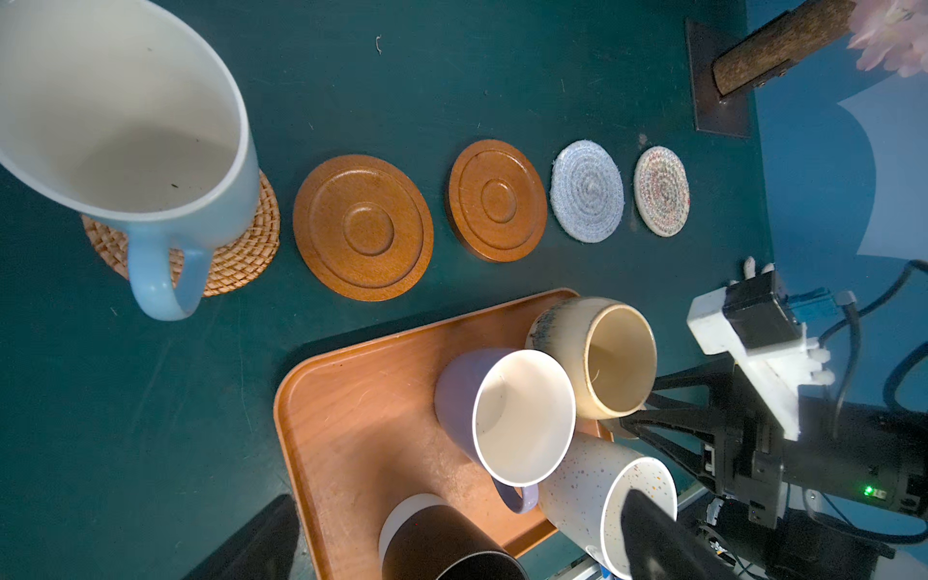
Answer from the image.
the rattan coaster at (236, 255) alignment move from the gripper's centerline	155 mm left and 13 mm up.
the blue mug at (125, 115) alignment move from the gripper's centerline	161 mm left and 93 mm up.
sensor-to-blue mug at (125, 115) distance	156 mm.
fingertips to the rattan coaster at (236, 255) along approach axis	151 mm.
